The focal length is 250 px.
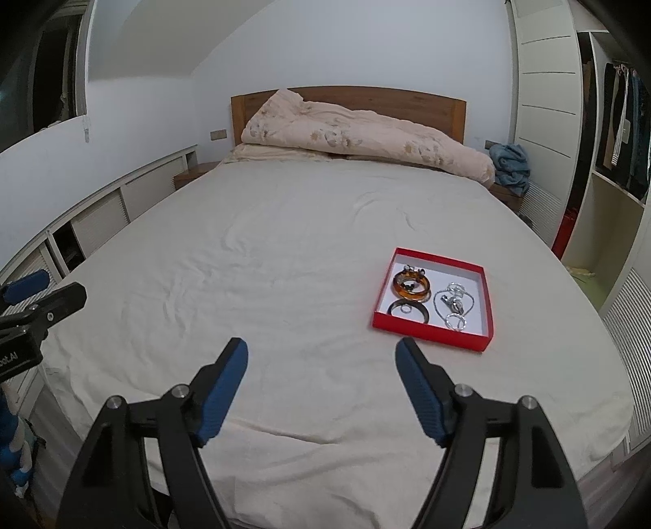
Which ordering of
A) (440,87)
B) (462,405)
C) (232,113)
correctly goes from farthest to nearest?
1. (232,113)
2. (440,87)
3. (462,405)

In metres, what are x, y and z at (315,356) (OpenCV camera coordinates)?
(-0.010, 0.121, 0.356)

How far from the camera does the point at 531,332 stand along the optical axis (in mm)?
350

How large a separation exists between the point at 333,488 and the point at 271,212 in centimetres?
74.1

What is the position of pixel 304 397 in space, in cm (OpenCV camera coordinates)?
(-2.2, 16.3, 30.2)

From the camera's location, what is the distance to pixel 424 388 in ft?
0.26

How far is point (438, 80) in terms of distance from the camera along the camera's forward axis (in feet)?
4.10

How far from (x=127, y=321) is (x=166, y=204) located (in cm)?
75.1

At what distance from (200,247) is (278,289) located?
29.9cm

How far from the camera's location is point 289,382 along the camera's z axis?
32.0 centimetres

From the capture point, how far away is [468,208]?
0.82 meters

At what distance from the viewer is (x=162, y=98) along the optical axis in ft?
4.11

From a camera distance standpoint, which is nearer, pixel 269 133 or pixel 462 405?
pixel 462 405

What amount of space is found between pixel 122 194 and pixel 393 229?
1669 mm

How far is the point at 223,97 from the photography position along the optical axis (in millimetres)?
1572

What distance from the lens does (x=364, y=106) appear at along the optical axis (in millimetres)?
1485

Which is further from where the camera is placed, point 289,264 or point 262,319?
point 289,264

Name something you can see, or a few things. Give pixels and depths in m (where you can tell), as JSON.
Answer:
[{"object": "amber bangle", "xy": [411, 288]}, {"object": "dark bangle", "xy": [408, 309]}, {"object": "silver chain necklace", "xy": [453, 305]}, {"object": "open wardrobe", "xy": [610, 162]}, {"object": "bed", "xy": [285, 264], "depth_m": 0.542}, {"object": "rumpled duvet", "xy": [366, 138], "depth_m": 1.274}]
